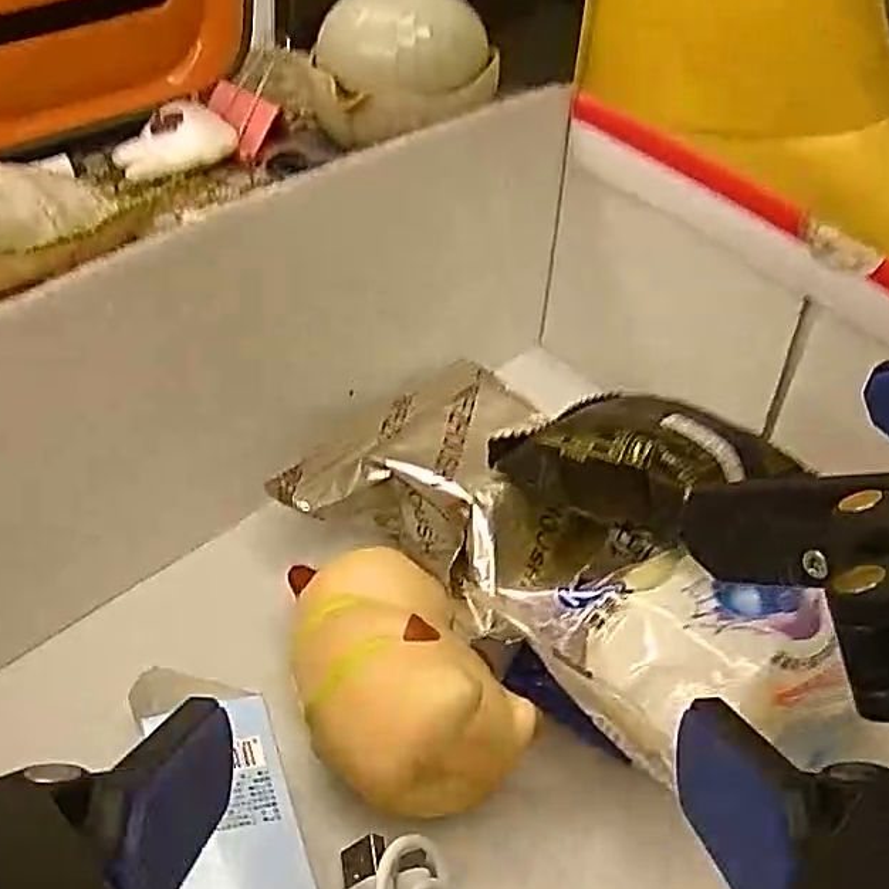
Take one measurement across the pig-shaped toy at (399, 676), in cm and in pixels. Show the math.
True span: about 4.5 cm
Edge pixels: (311, 743), (461, 631)
Span in pixels = sqrt((461 - 311)^2 + (743 - 631)^2) = 187 px
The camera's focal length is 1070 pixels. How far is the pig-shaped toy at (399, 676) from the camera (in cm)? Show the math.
Distance = focal length * true span / span in pixels = 1070 * 4.5 / 187 = 25.7 cm
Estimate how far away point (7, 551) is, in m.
0.27
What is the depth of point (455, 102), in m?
0.47
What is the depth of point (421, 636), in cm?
24.8
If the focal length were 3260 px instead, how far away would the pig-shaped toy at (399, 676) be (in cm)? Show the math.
Distance = focal length * true span / span in pixels = 3260 * 4.5 / 187 = 78.4 cm
